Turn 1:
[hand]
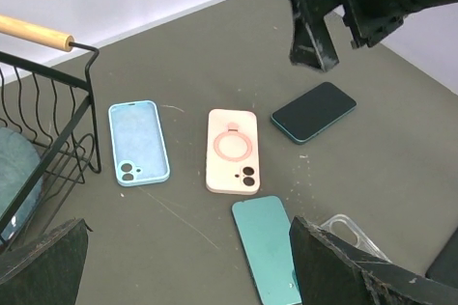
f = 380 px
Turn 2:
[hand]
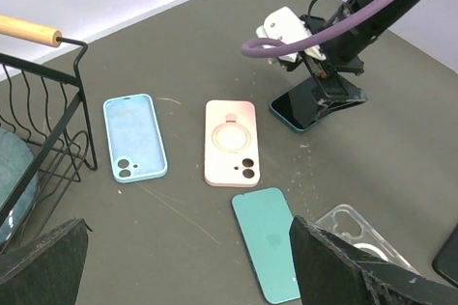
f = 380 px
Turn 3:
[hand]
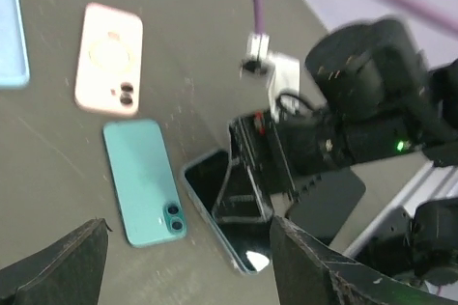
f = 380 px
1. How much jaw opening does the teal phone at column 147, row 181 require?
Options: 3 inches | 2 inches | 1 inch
3 inches
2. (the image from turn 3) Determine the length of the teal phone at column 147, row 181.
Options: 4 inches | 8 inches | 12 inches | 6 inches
6 inches
